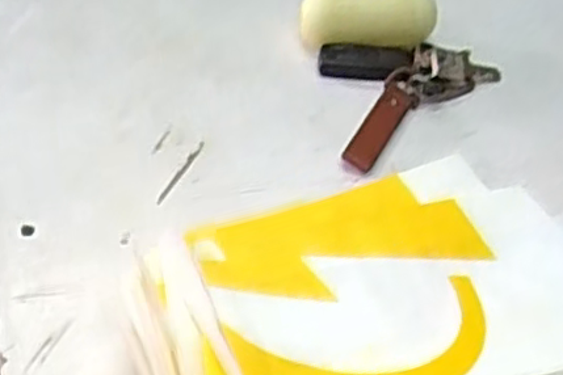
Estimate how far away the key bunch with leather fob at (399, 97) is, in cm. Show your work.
Edge pixels: (319, 74), (501, 74)
True size ≈ 12.3 cm
Size in the image = 501 − 319 = 182 px
Focal length ≈ 810 px
Distance from the camera = focal length × true size ÷ size in the image = 810 × 12.3 ÷ 182 = 54.7 cm
